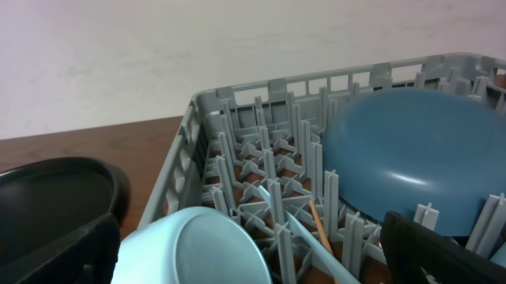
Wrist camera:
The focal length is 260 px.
the textured round black tray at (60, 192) lateral side vs the fingertips - left
lens-to-textured round black tray distance - 0.409 metres
